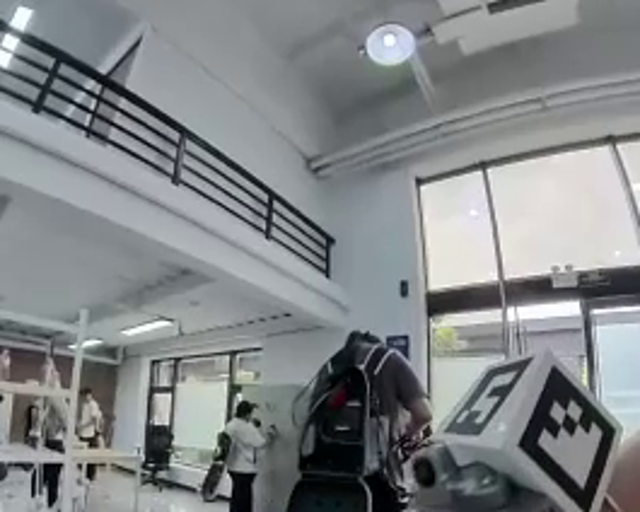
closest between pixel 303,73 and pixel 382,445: Pixel 382,445.
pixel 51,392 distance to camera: 5.5 feet.
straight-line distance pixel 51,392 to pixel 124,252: 4.7 feet.
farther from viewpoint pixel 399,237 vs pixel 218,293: Pixel 399,237.
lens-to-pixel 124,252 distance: 9.4 feet.
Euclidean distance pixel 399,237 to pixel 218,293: 7.6 feet.
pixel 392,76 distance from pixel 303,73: 3.8 feet.
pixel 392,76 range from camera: 16.4 feet.
